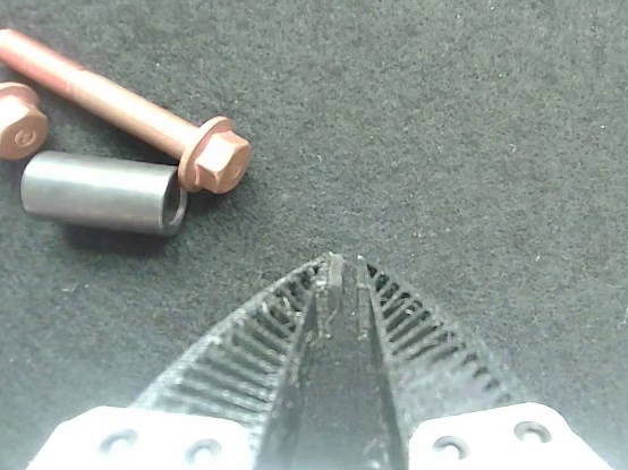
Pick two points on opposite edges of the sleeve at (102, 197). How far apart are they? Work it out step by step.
Real size ≈ 1.9 cm
Edges: (99, 227), (108, 158)
Size in pixels = √((108 − 99)² + (227 − 158)²) = 70 px
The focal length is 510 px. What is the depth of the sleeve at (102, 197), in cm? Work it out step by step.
Depth = focal length × real size / size in pixels = 510 × 1.9 / 70 = 13.8 cm
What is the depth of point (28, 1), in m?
0.164
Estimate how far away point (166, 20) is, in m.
0.163
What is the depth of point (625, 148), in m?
0.157
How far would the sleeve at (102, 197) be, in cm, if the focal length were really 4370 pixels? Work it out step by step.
Depth = focal length × real size / size in pixels = 4370 × 1.9 / 70 = 118.6 cm
